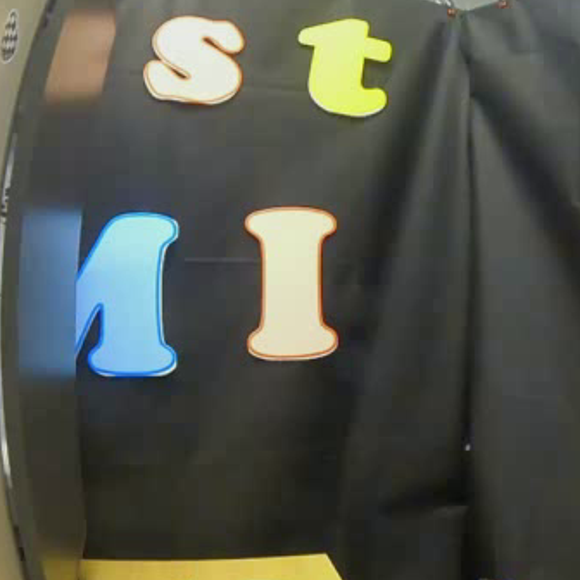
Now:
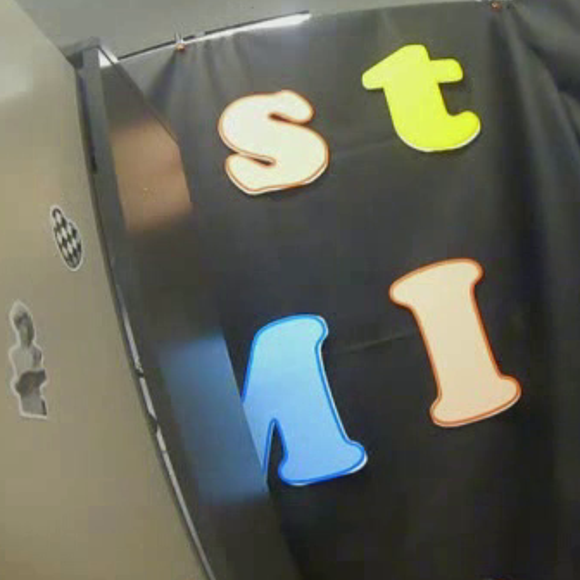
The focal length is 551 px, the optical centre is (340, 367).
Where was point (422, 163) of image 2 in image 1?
[319, 119]
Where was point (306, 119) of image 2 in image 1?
[234, 51]
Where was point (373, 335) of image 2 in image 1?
[218, 253]
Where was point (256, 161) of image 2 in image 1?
[173, 72]
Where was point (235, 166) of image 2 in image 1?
[153, 70]
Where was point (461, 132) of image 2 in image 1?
[366, 104]
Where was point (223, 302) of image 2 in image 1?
[93, 184]
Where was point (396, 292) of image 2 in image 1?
[251, 222]
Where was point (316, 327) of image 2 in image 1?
[169, 229]
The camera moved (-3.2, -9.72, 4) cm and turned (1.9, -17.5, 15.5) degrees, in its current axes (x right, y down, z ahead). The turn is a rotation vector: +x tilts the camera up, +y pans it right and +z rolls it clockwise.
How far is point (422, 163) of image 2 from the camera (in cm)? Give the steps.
Same point in image 1: (319, 119)
Lens distortion: too large to triangulate
Depth by eye: about 94.2 cm
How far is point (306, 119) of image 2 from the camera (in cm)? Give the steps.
Same point in image 1: (234, 51)
Lens distortion: too large to triangulate
Depth by eye: about 92.2 cm
